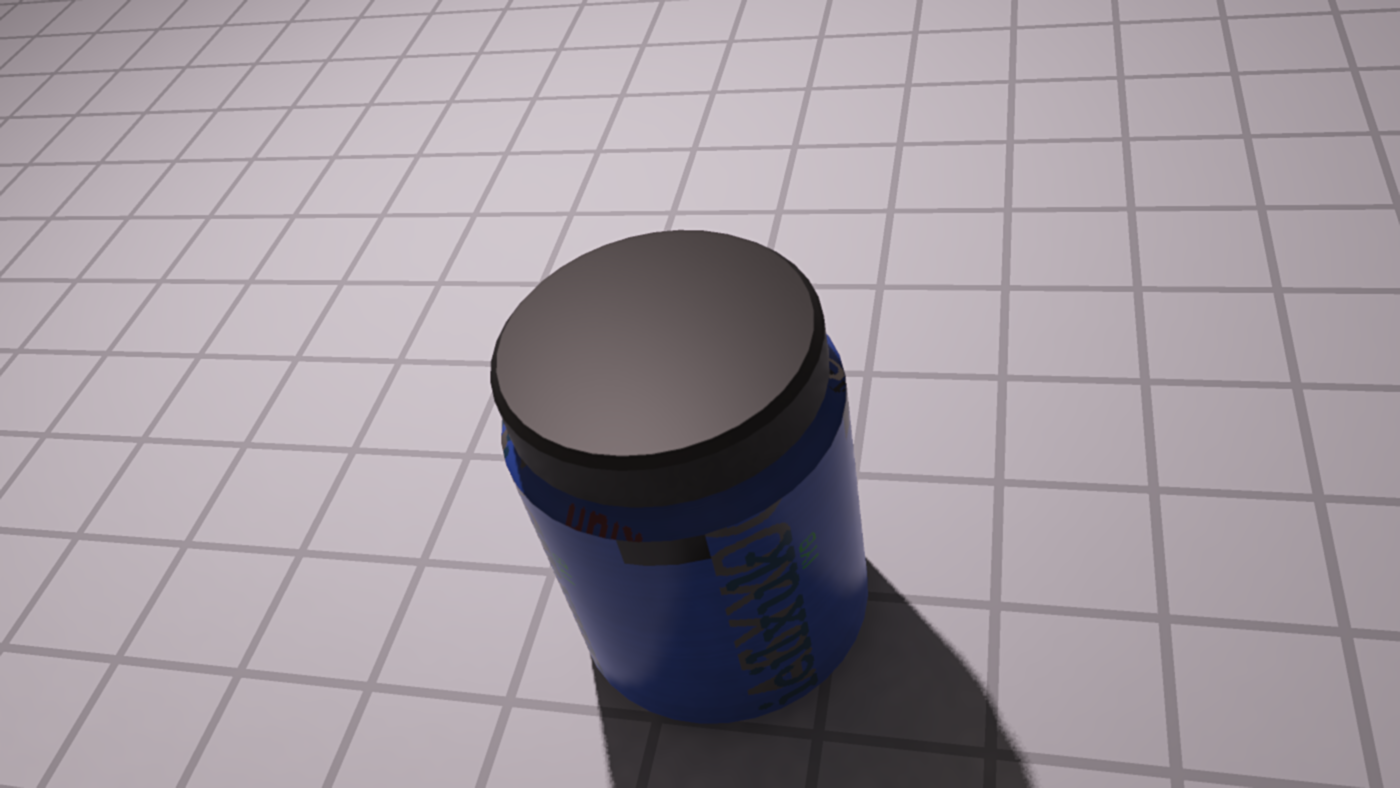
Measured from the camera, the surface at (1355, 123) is 395 mm away.
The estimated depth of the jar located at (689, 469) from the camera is 211 mm.
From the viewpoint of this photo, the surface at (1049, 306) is 359 mm away.
